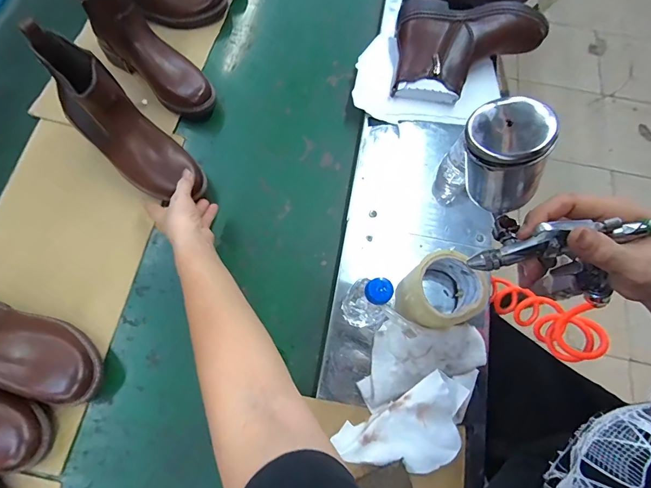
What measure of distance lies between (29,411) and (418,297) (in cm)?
51.7

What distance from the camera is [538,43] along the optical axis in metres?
0.62

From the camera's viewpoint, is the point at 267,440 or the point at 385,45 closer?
the point at 267,440

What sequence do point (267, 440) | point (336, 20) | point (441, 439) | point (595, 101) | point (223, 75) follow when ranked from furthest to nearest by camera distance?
point (595, 101), point (336, 20), point (223, 75), point (441, 439), point (267, 440)

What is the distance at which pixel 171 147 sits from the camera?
1.789 feet

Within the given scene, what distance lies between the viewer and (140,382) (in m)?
0.50

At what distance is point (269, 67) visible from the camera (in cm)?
67.9

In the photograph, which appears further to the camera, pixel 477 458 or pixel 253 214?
pixel 253 214

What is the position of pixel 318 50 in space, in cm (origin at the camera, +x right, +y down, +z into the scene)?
(-1.5, -38.6, 69.9)

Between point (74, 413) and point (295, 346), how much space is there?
1.004ft

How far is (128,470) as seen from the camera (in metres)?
0.46

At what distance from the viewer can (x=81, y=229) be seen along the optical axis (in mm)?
558

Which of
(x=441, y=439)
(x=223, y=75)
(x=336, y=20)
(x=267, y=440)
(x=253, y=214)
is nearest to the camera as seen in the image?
(x=267, y=440)

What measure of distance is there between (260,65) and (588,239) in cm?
63.2

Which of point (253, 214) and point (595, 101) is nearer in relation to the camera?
point (253, 214)

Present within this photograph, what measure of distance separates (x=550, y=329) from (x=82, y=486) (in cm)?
61.7

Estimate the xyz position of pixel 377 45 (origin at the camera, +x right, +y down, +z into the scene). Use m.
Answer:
(0.101, -0.390, 0.690)

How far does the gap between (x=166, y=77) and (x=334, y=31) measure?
1.161ft

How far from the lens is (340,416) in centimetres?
46.8

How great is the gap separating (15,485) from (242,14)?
2.819 feet

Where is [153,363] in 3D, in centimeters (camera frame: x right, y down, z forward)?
(-24.6, 17.0, 50.4)

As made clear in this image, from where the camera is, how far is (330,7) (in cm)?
81.4

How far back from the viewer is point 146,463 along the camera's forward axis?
45.8 cm
